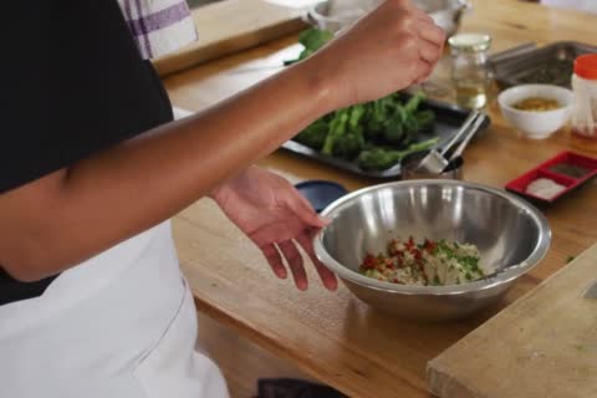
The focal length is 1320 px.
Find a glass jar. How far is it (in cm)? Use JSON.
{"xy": [596, 98], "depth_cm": 189.5}
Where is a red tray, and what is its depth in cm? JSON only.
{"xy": [560, 174], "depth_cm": 179.5}
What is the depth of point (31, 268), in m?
1.28
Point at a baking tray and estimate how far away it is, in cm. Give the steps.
Position in the image: (440, 131)
Edges: (284, 148), (488, 118)
Span in pixels = √((488 − 284)² + (148 − 118)²) = 206 px
True span ≈ 31.5 cm
Distance = focal length × true span ÷ span in pixels = 1320 × 31.5 ÷ 206 = 201.8 cm
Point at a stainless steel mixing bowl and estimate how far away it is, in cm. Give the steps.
Position in the image: (432, 220)
Edges: (315, 243), (549, 240)
Span in pixels = √((549 − 315)² + (243 − 240)²) = 234 px
True span ≈ 29.0 cm
Distance = focal length × true span ÷ span in pixels = 1320 × 29.0 ÷ 234 = 163.6 cm
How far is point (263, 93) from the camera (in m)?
1.34
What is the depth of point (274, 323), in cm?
157.0
